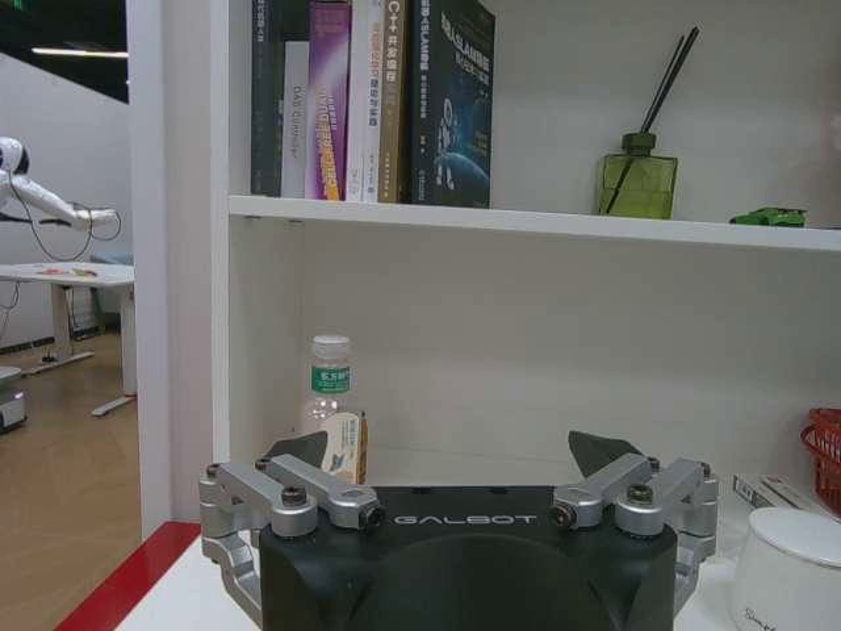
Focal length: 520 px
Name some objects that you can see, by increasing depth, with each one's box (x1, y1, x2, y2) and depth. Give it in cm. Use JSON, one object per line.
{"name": "white ceramic mug", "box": [729, 509, 841, 631], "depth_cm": 38.7}
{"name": "book", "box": [363, 0, 385, 202], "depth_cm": 49.8}
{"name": "book", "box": [377, 0, 411, 202], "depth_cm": 50.1}
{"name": "book", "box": [251, 0, 284, 197], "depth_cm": 50.7}
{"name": "book", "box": [305, 1, 351, 201], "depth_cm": 50.8}
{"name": "green toy car", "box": [731, 208, 806, 227], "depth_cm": 51.2}
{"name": "book", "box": [346, 0, 371, 201], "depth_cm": 51.3}
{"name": "clear plastic bottle", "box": [300, 335, 351, 435], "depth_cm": 52.3}
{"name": "book", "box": [281, 42, 309, 199], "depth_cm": 52.9}
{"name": "book", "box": [411, 0, 495, 208], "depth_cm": 54.6}
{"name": "green glass bottle", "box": [598, 133, 678, 220], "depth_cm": 62.9}
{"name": "book", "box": [732, 475, 838, 521], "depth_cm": 63.5}
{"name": "white table", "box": [0, 262, 137, 417], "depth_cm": 276.2}

